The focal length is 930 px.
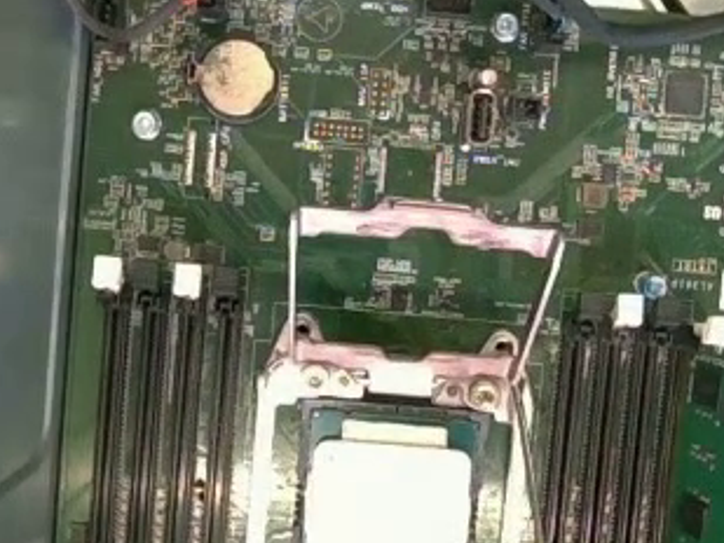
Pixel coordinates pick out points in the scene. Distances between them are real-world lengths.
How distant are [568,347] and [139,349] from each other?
0.117m

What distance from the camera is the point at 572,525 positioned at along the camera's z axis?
0.258 m

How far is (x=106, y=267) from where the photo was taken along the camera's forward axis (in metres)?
0.237

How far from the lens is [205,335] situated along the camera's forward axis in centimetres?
25.4

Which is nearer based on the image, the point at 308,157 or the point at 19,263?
the point at 19,263

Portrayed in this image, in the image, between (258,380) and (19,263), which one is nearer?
(19,263)

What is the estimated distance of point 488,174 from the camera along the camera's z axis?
25.5 cm

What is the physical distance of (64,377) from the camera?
256 mm

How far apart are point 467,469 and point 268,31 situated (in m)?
0.130

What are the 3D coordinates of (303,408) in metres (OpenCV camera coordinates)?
(-0.016, 0.037, 0.253)

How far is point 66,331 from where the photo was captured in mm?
254

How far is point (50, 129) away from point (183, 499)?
104 millimetres

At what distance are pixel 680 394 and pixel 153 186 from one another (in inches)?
6.08

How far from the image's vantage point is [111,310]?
250 mm

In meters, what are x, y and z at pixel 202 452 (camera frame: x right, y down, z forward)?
(-0.043, 0.050, 0.256)

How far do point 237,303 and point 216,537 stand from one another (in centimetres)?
6.6

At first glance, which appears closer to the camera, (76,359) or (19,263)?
(19,263)

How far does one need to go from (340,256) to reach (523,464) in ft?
0.252

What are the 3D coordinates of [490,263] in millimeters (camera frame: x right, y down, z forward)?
(36, -2, 256)

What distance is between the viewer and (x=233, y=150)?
25.4 centimetres

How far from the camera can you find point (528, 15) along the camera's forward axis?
25.3cm
